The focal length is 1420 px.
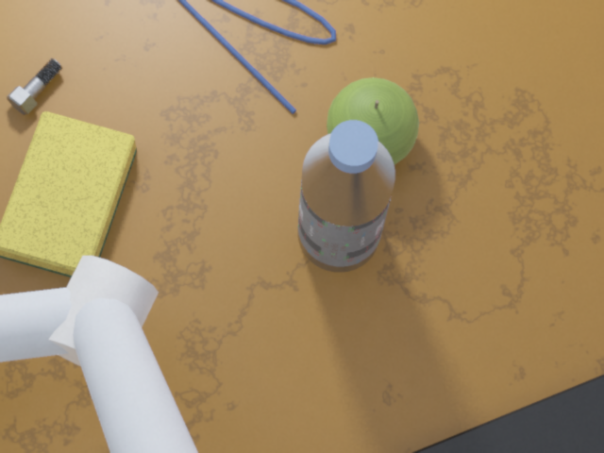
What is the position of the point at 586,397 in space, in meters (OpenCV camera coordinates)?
(0.198, 0.119, 0.992)

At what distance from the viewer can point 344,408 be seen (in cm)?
99.7

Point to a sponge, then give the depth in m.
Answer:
(65,193), 1.015 m

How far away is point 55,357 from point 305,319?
0.179 metres

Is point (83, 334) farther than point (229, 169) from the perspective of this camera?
No

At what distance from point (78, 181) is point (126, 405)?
0.293m

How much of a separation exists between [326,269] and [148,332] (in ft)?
0.443

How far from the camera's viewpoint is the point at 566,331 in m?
1.019

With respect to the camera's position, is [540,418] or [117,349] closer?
[117,349]

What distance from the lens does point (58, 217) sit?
3.312ft

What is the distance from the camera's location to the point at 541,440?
0.982m

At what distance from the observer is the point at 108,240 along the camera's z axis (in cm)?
103.2

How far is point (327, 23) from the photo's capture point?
1087 millimetres

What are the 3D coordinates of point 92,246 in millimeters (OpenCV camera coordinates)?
(-147, 14, 1003)

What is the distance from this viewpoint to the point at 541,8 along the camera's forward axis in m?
1.100

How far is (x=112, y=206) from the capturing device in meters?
1.020

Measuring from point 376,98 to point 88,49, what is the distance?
0.757 feet

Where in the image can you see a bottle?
(344, 197)

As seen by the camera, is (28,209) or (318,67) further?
(318,67)
